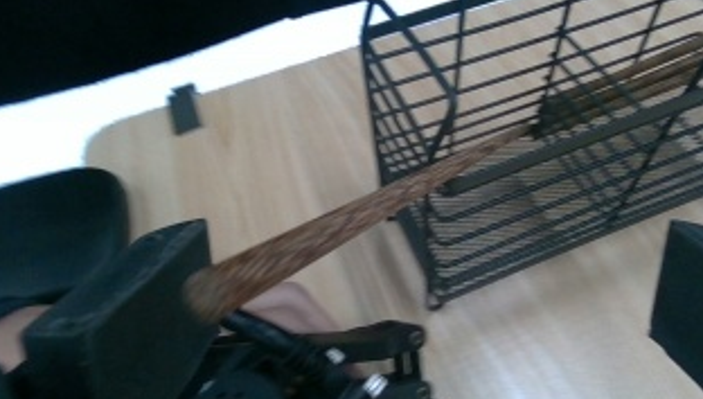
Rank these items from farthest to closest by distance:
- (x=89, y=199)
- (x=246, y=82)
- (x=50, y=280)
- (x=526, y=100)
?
(x=246, y=82) → (x=526, y=100) → (x=89, y=199) → (x=50, y=280)

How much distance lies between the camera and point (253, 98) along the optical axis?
38.0 centimetres

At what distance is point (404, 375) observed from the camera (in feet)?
0.634

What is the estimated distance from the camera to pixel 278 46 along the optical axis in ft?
3.998

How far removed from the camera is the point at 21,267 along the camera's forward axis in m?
0.286

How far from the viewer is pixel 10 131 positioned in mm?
1174

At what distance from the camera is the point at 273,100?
0.375 meters

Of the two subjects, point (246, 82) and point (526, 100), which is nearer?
point (526, 100)

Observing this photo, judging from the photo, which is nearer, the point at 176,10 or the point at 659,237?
the point at 659,237

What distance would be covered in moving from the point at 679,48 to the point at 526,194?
0.357 feet

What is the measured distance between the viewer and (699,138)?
0.287m

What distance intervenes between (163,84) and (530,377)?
3.817 feet

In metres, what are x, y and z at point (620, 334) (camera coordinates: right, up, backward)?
(0.135, -0.068, -0.234)

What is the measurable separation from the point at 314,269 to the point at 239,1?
0.975 metres

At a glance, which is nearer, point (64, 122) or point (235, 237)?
point (235, 237)

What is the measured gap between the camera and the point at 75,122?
1210 millimetres

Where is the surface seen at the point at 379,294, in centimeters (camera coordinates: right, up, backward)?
(1.6, -5.2, -26.8)

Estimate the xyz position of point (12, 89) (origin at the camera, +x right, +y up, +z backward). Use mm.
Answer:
(-713, 232, -1091)

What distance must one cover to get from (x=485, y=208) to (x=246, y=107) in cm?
19.6

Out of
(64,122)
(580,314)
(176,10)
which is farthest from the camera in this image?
(64,122)

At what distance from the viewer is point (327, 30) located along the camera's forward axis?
1.228 meters

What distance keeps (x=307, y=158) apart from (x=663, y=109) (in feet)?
0.724

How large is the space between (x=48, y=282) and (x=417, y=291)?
0.660ft
